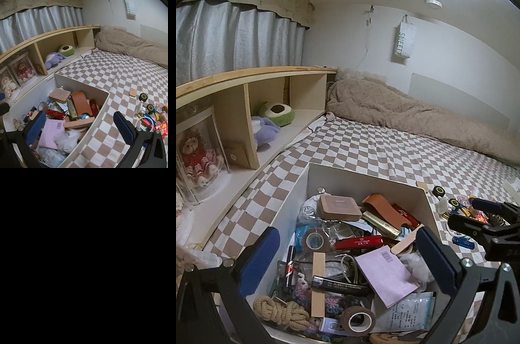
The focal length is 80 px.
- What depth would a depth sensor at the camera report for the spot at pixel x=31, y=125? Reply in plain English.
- Close to 2.6 in.
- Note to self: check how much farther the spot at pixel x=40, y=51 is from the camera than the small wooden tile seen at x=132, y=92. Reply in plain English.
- 10.7 in, approximately.
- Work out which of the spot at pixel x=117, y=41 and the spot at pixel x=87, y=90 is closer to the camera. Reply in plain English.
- The closer one is the spot at pixel x=87, y=90.
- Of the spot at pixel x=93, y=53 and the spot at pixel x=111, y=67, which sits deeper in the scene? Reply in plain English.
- That's the spot at pixel x=93, y=53.
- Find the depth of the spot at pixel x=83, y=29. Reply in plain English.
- Approximately 26.2 in.
